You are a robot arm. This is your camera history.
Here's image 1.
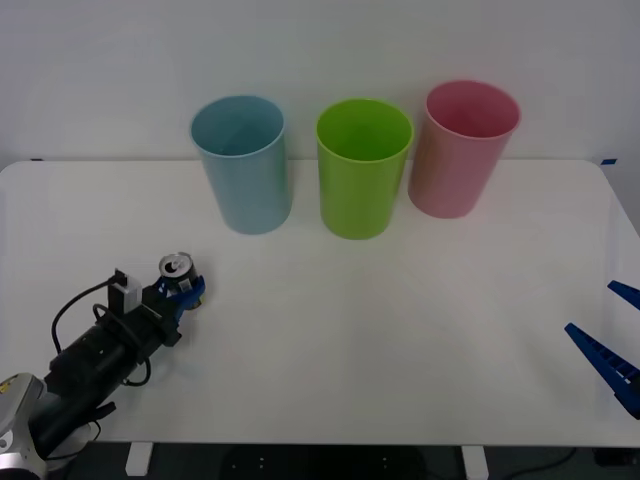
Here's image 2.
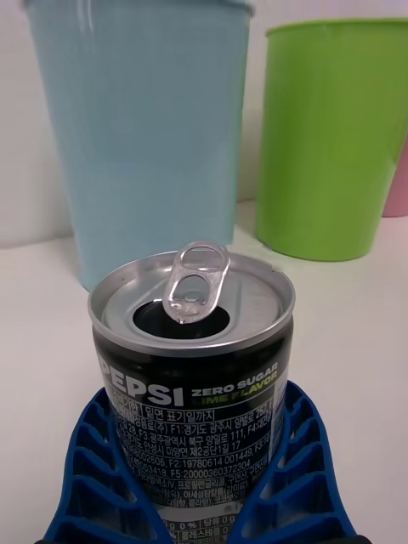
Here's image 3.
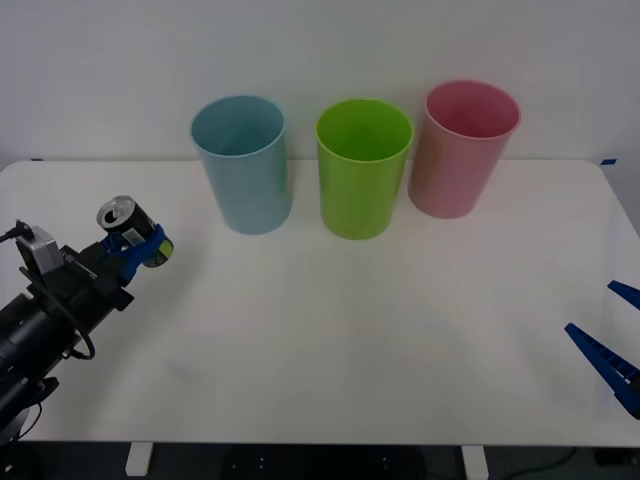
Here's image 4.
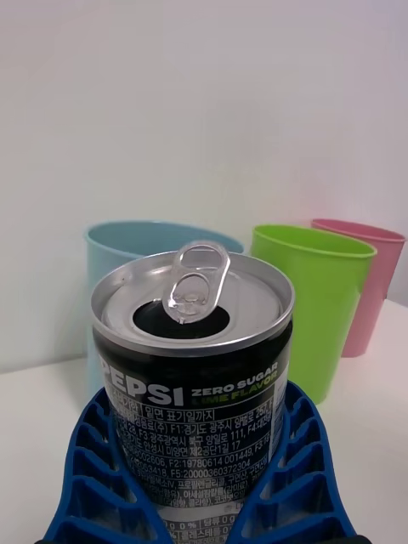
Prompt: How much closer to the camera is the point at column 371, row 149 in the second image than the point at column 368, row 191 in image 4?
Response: 414 mm

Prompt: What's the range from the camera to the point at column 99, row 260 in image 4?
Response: Approximately 283 mm

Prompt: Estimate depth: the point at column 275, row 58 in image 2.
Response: Approximately 320 mm

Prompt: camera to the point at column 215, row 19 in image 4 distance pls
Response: Approximately 442 mm

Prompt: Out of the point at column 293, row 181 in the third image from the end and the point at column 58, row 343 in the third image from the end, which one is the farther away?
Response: The point at column 293, row 181 in the third image from the end

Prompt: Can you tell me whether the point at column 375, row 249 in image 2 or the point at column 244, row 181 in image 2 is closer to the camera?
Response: The point at column 375, row 249 in image 2

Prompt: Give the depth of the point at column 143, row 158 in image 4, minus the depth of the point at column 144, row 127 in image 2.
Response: 240 mm

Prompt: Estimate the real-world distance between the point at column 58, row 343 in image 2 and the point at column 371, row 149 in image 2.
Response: Approximately 328 mm

